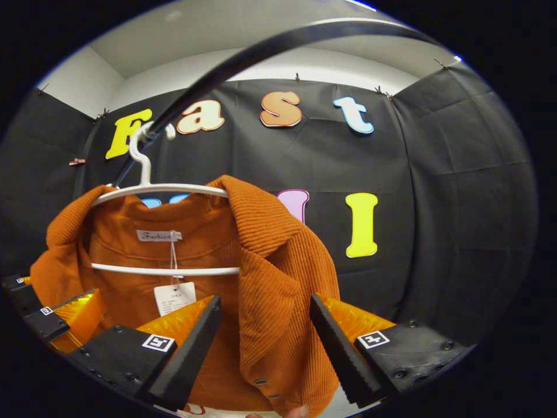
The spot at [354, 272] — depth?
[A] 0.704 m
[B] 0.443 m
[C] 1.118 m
[A] 0.704 m
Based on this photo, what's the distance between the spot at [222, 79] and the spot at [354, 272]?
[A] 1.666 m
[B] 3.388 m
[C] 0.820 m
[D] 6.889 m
[C] 0.820 m
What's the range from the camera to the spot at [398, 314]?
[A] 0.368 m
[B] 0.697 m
[B] 0.697 m
